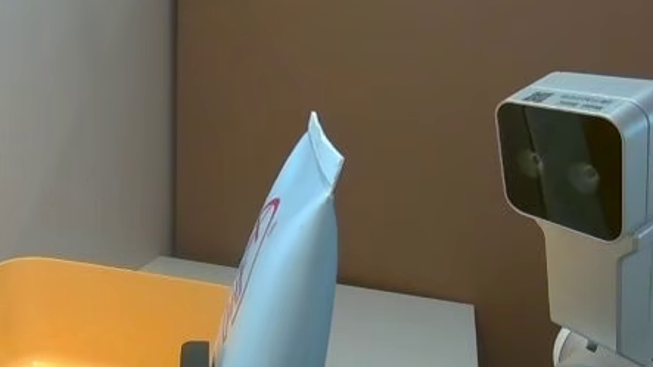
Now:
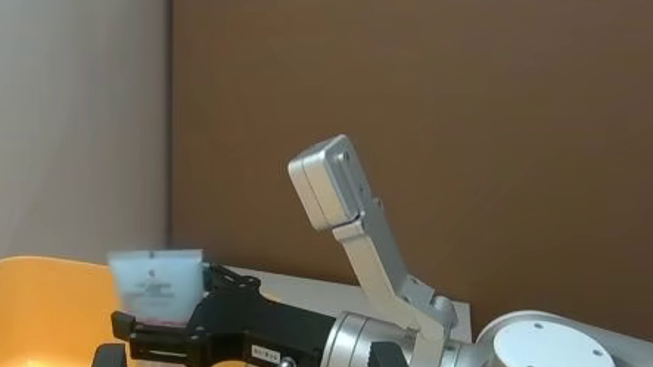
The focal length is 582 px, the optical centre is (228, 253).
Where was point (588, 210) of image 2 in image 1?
hidden
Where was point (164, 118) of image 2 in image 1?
[169, 119]
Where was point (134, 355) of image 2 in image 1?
moved
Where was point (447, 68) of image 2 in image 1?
[452, 69]
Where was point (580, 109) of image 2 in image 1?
hidden
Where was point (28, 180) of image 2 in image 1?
[34, 181]
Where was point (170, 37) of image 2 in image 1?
[175, 38]
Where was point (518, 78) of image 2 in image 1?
[523, 79]
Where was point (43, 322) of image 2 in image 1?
[49, 322]
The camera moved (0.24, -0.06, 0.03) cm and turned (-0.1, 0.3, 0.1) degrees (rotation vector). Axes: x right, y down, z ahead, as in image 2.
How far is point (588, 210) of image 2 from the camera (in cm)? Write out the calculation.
In image 1: hidden, so can't triangulate
Estimated depth ≈ 73.3 cm
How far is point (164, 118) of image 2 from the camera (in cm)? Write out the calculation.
In image 1: (169, 119)
Lens distortion: small
Corrected for the turn = (169, 119) rotated by (0.1, -0.3, -0.1) degrees = (166, 118)
Parallax in x = 166 - 164 = 2 px, too small to triangulate
Estimated depth ≈ 93.6 cm
